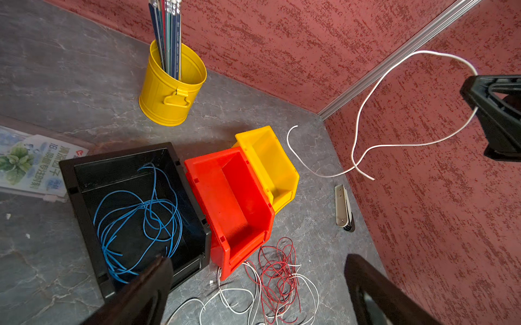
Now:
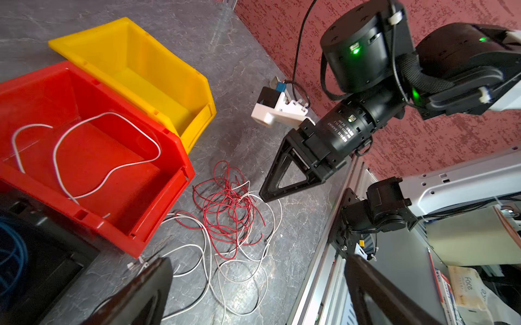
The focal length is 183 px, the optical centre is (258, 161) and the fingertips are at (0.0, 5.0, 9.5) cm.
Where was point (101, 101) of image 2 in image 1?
[243, 172]
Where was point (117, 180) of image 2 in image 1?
[222, 219]
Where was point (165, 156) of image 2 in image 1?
[256, 217]
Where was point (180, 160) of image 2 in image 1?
[267, 226]
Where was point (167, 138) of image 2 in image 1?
[268, 209]
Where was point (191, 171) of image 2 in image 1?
[268, 236]
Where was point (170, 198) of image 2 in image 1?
[252, 248]
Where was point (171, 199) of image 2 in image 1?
[252, 249]
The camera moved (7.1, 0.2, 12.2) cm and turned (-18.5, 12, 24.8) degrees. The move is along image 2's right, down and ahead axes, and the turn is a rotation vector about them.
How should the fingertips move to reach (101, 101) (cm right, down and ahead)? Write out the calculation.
Same point in image 1: (243, 172)
Lens distortion: small
Without the rotation = (243, 172) rotated by (18.5, -12, -24.8) degrees = (196, 127)
Parallax in x = 196 − 101 = 95 px
Pixels from centre = 196 − 258 = -62 px
Depth = (focal length × move right − pixels from centre × move ahead) / parallax = (183 × 7.1 − (-62) × 12.2) / 95 = (1299.3 − (-756.4)) / 95 = 2055.7 / 95 = 21.6 cm
Right of the camera ≈ -18.5 cm
Down from the camera ≈ -6.7 cm
Offset = (right, down, depth) − fingertips = (-18.5, -6.7, 21.6) − (0.0, 5.0, 9.5) = (-18.5, -11.7, 12.1) cm
Would closing now pinch that exact spot? no
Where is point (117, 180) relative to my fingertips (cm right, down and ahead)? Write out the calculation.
Same point in image 1: (222, 219)
Lens distortion: small
Without the rotation = (222, 219) rotated by (18.5, -12, -24.8) degrees = (200, 179)
Parallax in x = 200 − 117 = 83 px
Pixels from centre = 200 − 258 = -58 px
Depth = (focal length × move right − pixels from centre × move ahead) / parallax = (183 × 7.1 − (-58) × 12.2) / 83 = (1299.3 − (-707.6)) / 83 = 2006.9 / 83 = 24.2 cm
Right of the camera = (x − centre x) × depth / focal length = (117 − 258) × 24.2 / 183 = -18.6 cm
Down from the camera = (y − centre y) × depth / focal length = (180 − 161) × 24.2 / 183 = 2.5 cm
Offset = (right, down, depth) − fingertips = (-18.6, 2.5, 24.2) − (0.0, 5.0, 9.5) = (-18.6, -2.5, 14.7) cm
Would closing now pinch that exact spot? no
